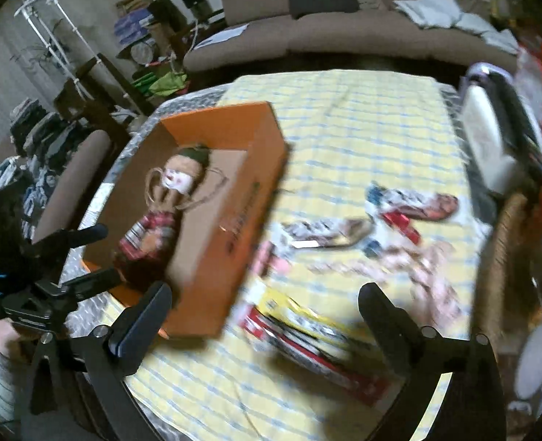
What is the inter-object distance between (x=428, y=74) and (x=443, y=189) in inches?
32.04

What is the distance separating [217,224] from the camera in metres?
0.21

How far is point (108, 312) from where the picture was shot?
312 millimetres

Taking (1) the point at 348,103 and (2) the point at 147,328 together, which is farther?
(1) the point at 348,103

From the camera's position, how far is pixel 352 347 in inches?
8.00

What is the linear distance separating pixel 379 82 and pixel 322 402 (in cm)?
56.6

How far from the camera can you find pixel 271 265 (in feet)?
0.91

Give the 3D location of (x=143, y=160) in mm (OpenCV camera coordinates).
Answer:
(-238, -112, 364)

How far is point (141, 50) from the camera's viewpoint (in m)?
1.21

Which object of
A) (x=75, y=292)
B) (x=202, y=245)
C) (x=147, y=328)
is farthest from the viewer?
(x=202, y=245)

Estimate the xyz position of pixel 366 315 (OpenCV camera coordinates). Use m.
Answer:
(0.047, 0.046, 0.097)

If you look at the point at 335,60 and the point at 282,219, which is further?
the point at 335,60

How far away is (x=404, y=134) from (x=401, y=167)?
0.07 meters

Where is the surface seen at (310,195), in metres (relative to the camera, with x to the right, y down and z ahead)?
(0.054, -0.035, 0.307)

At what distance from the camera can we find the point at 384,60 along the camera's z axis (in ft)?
2.21

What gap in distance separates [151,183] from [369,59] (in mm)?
937

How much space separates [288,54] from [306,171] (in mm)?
835

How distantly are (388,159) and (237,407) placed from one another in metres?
0.39

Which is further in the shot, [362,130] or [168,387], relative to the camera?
[362,130]

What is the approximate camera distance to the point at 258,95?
47.3cm

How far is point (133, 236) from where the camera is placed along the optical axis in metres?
0.34

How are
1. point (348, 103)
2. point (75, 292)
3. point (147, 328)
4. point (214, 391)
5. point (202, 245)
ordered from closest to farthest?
1. point (147, 328)
2. point (75, 292)
3. point (214, 391)
4. point (202, 245)
5. point (348, 103)

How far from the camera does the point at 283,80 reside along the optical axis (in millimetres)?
476
